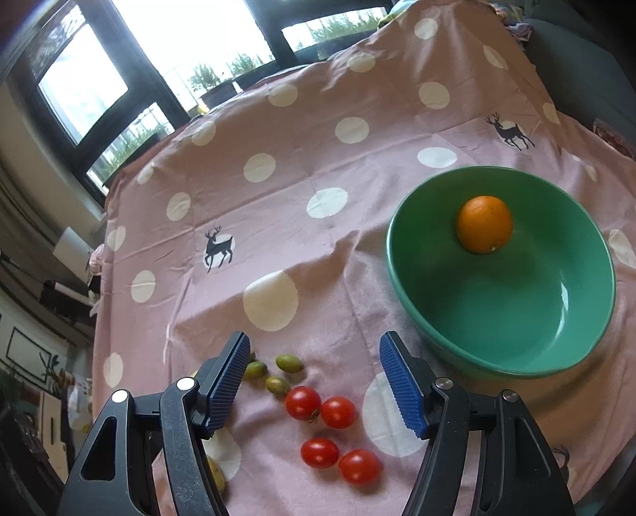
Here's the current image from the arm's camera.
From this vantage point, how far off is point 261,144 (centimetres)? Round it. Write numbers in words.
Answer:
forty-five centimetres
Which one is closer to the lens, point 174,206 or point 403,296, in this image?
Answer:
point 403,296
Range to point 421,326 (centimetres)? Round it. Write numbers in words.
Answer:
thirteen centimetres
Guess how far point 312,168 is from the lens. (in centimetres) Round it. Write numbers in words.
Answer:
forty-three centimetres
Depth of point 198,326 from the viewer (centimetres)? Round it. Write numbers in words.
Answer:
twenty-nine centimetres
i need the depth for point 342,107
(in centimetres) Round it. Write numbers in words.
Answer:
forty-three centimetres
